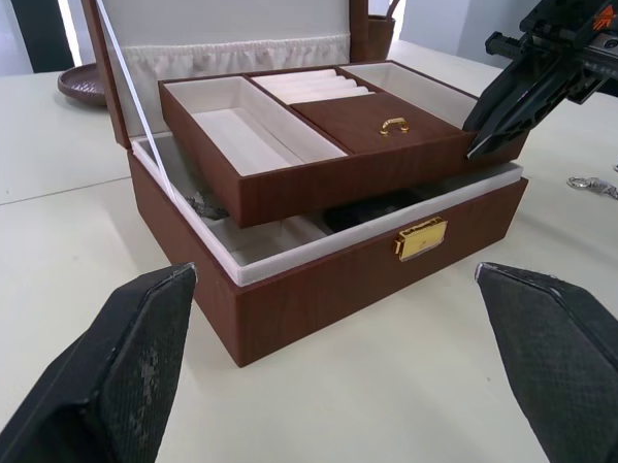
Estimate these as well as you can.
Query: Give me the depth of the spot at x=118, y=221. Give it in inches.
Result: The depth is 11.6 inches.
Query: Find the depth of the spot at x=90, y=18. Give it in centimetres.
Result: 25.1 centimetres.
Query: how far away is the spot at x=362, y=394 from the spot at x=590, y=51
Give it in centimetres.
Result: Looks like 21.3 centimetres.
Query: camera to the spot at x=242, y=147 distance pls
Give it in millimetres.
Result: Estimated at 267 millimetres.
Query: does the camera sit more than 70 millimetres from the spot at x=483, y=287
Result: yes
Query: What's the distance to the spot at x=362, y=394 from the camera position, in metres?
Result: The depth is 0.192 metres.
